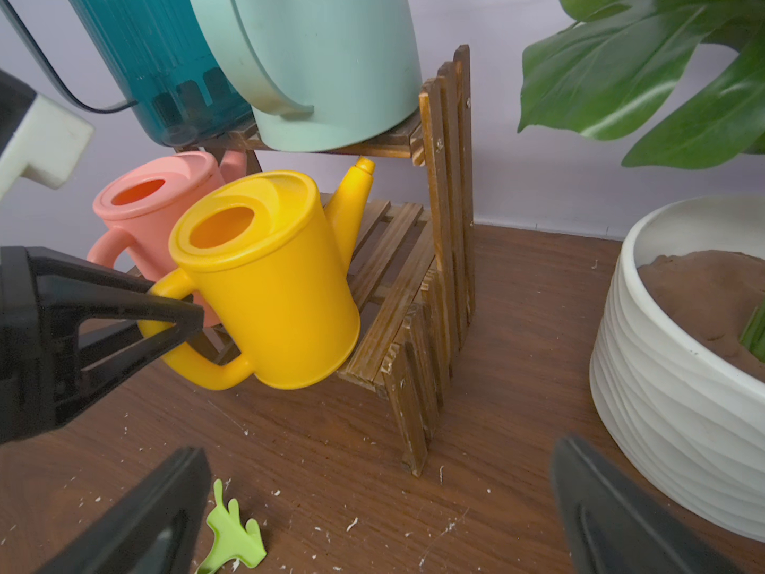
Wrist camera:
Move the end effector until it points at the mint green plastic watering can seen at (300, 4) — how far in each direction, sideways and vertical?
A) 35 millimeters right / 115 millimeters up
B) 35 millimeters left / 115 millimeters down
C) 35 millimeters right / 115 millimeters down
D) 35 millimeters left / 115 millimeters up
D) 35 millimeters left / 115 millimeters up
Along the approach axis only, how far from the fingertips to the pink watering can seen at (140, 205)?
A) 192 millimeters
B) 392 millimeters
C) 94 millimeters
A) 192 millimeters
Along the gripper's forward direction, how far do the fingertips have left to the mint green plastic watering can seen at (300, 4)?
A) 163 millimeters
B) 237 millimeters
A) 163 millimeters
